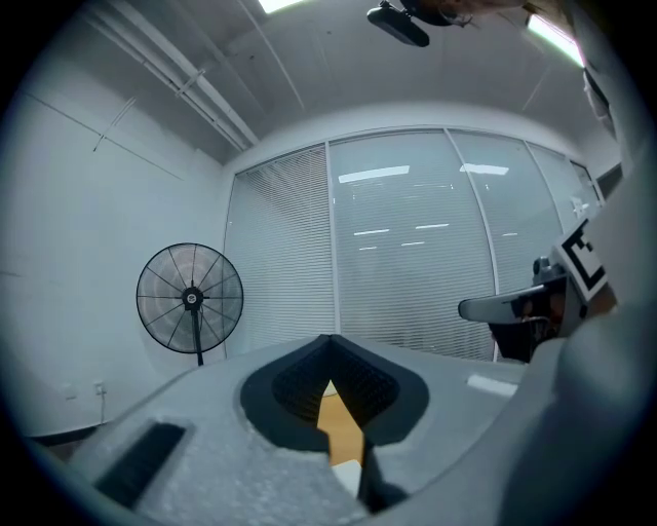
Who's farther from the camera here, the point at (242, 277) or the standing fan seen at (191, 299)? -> the point at (242, 277)
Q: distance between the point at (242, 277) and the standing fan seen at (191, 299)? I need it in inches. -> 17.8in
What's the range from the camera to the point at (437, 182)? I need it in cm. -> 94.4cm
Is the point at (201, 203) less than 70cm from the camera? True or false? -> false
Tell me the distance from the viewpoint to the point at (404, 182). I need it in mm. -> 1010mm
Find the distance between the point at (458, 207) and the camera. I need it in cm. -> 88.1cm
